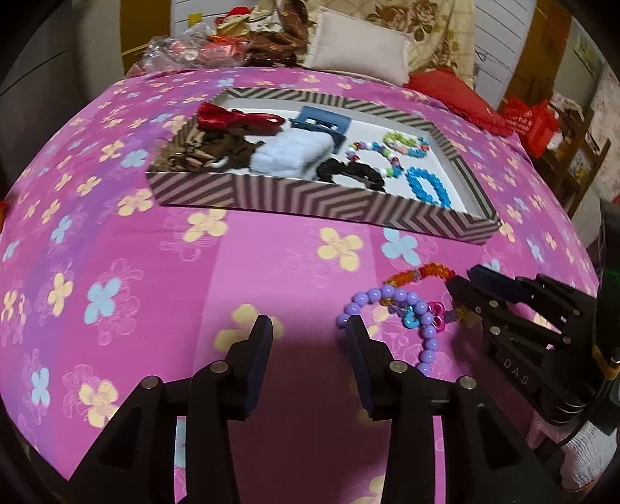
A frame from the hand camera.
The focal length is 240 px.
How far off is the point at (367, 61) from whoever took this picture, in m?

Roughly 0.630 meters.

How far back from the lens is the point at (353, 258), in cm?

Depth: 17.8 centimeters.

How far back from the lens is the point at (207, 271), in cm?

It's roughly 15.6 centimeters from the lens.

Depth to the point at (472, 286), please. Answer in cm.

14.8 centimeters or so.

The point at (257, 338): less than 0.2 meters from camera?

Yep.

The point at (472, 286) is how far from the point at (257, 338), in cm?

Approximately 15.4 centimeters.

